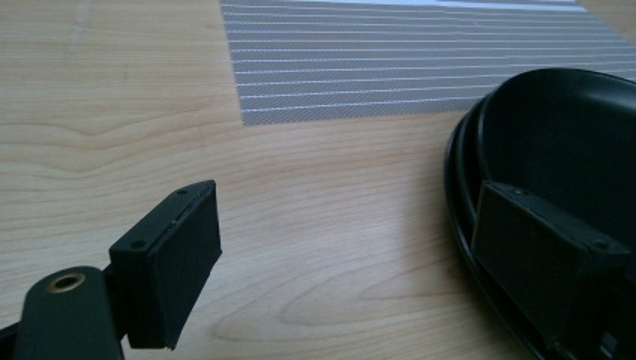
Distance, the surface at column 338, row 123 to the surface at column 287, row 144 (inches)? roughly 1.6 inches
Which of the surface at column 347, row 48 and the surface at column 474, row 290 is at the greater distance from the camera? the surface at column 347, row 48
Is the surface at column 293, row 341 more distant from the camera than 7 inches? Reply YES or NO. NO
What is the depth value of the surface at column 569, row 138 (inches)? roughly 8.4 inches
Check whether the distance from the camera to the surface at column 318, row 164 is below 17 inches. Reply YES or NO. YES
